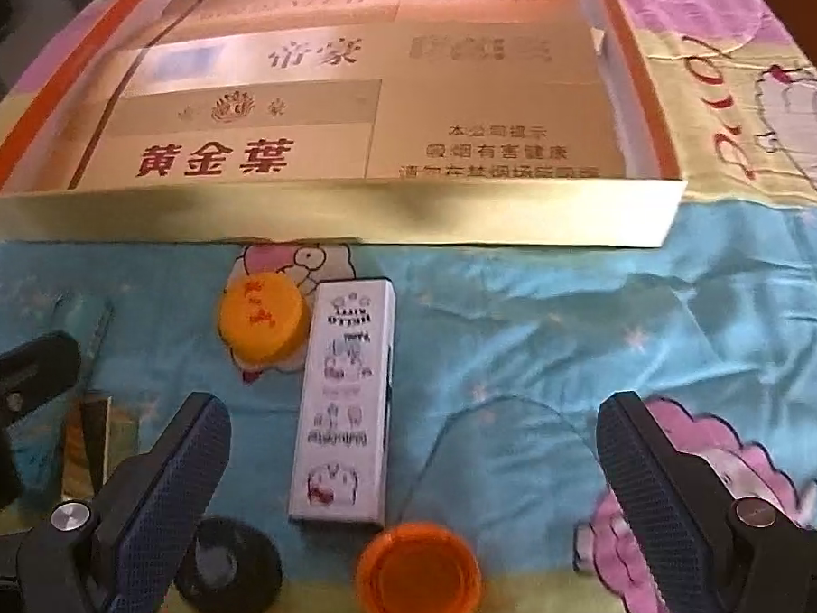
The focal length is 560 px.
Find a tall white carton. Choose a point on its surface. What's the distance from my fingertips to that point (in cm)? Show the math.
Where the fingertips would meet: at (423, 404), depth ≈ 12.9 cm
Tall white carton: at (343, 409), depth ≈ 15.1 cm
Ahead = object depth - fingertip depth = 15.1 - 12.9 = 2.2 cm
Right of the fingertips ≈ -2.2 cm
Down from the fingertips ≈ 0.8 cm
Straight-line distance = √(ahead² + right² + down²) = √(2.2² + (-2.2)² + 0.8²) = 3.2 cm
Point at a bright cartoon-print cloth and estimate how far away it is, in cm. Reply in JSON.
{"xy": [745, 319], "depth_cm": 16.4}
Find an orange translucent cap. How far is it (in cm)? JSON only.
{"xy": [420, 580], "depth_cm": 12.3}
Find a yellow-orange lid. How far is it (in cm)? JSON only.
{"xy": [264, 323], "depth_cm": 17.1}
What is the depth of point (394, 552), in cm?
12.7
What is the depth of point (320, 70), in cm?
25.8
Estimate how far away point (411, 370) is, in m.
0.167
